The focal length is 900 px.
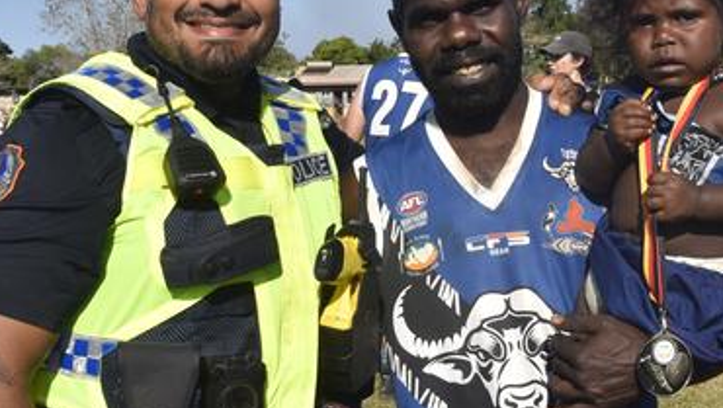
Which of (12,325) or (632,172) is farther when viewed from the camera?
(632,172)

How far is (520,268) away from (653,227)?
343 millimetres

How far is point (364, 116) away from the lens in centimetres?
446

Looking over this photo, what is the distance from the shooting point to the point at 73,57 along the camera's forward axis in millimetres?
46112

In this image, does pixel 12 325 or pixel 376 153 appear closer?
pixel 12 325

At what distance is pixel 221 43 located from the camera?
2.22 m

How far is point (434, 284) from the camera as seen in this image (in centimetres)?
232

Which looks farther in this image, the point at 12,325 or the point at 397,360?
the point at 397,360

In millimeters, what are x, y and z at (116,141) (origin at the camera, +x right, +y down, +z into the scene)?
(-544, -139, 1985)

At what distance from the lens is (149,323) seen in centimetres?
200

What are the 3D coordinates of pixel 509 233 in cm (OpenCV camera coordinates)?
(37, 7, 228)

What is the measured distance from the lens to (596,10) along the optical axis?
2.81 meters

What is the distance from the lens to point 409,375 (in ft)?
7.76

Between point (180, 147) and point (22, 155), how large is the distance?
327 mm

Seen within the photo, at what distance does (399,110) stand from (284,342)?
7.31 ft

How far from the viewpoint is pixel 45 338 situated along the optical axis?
6.21 ft

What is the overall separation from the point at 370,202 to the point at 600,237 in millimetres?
622

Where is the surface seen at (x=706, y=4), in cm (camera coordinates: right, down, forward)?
(97, -56, 249)

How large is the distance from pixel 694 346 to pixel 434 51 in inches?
39.1

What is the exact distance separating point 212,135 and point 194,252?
0.33 meters

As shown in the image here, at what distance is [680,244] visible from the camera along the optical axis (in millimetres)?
2299
